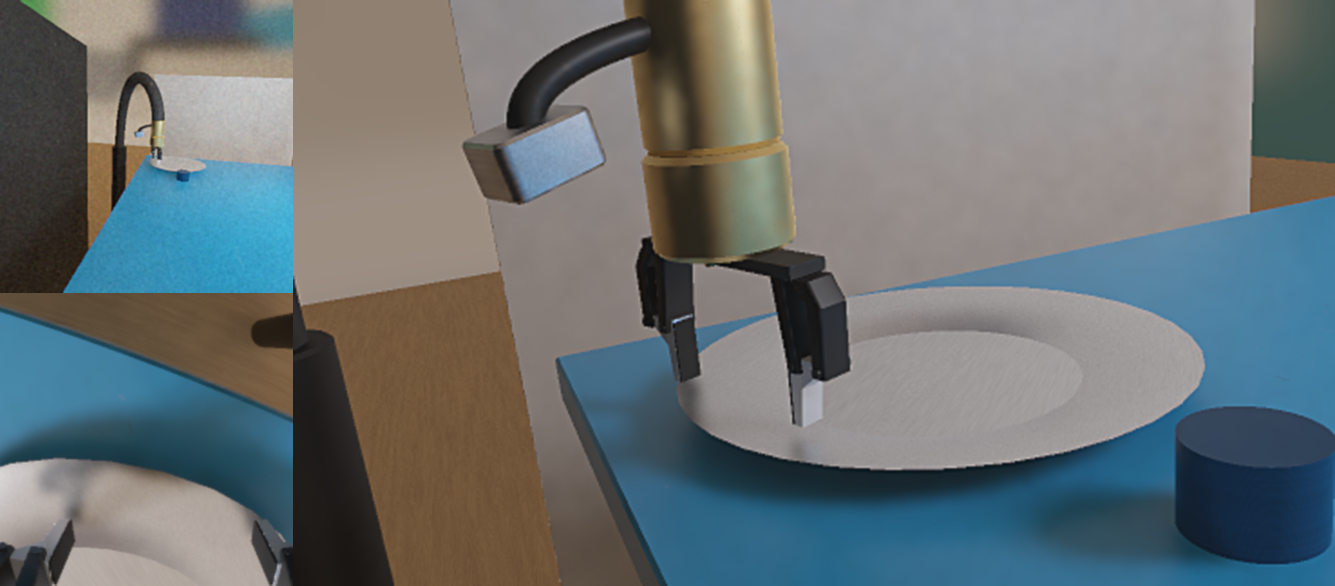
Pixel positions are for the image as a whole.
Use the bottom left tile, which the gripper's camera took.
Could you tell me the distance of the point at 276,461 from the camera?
0.452ft

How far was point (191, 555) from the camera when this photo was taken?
144mm

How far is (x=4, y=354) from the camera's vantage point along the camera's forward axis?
12.6 cm

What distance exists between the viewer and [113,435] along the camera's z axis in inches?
5.35

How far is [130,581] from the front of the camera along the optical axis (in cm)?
15.7

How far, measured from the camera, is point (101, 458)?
5.49 inches
